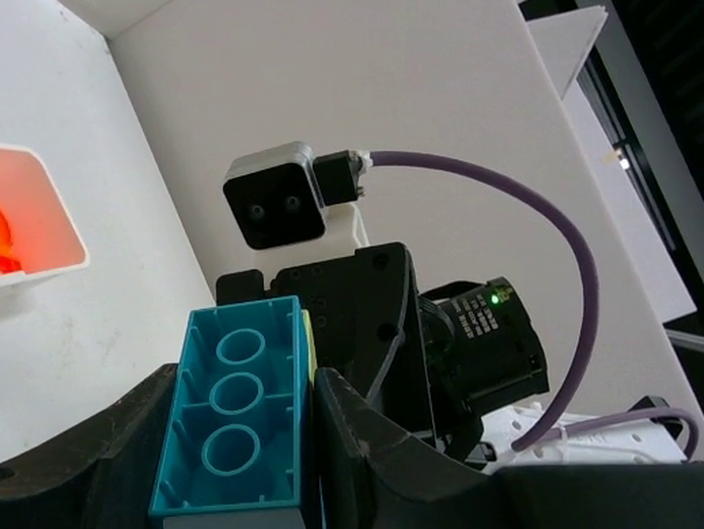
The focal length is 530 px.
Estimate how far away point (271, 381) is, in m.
0.138
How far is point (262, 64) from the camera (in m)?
0.789
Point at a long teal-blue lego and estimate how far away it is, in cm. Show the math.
Pixel: (237, 488)
Edges: (164, 451), (309, 440)
Size in pixels = √((309 − 164)² + (451 − 440)²) = 145 px
Real size ≈ 3.2 cm
Depth = focal length × real size / size in pixels = 530 × 3.2 / 145 = 11.7 cm
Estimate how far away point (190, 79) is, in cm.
81.9
